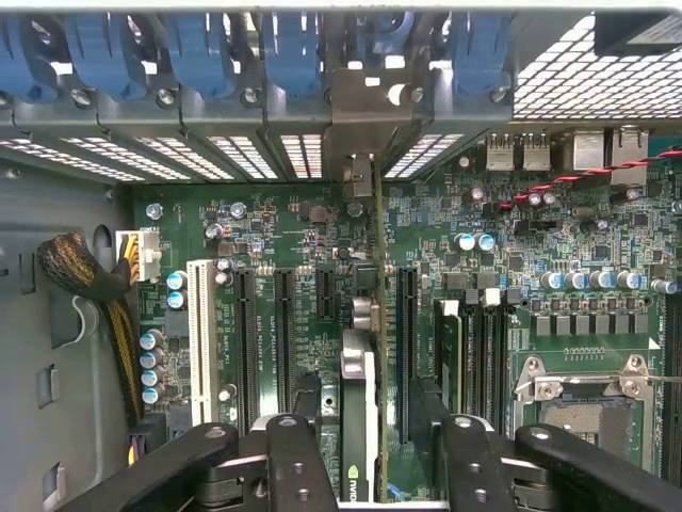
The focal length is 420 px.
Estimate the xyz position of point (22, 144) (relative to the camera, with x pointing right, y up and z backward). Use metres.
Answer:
(-0.091, 0.033, -0.119)

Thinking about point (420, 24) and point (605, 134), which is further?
point (605, 134)

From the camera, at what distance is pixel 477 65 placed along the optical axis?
9.2 cm

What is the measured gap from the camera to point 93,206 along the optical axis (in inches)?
7.23

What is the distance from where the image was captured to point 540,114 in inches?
6.73

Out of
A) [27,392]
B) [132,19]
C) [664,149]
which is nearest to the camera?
[132,19]

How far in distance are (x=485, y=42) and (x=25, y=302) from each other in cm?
16.2

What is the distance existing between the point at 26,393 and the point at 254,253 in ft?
0.351

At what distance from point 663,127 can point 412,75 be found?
0.511 ft

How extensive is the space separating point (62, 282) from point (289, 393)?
0.117 meters

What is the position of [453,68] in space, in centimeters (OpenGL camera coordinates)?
(2.6, 4.4, -9.4)

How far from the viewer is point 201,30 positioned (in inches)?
3.40

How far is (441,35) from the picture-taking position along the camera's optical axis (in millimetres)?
97

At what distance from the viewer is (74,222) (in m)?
0.170

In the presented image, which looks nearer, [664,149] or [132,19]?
[132,19]

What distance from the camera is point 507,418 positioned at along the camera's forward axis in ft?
0.720

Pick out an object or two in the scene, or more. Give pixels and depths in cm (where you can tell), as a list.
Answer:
- gpu (369,351)
- motherboard (277,229): 21.2 cm

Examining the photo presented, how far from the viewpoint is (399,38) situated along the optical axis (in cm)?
9.6
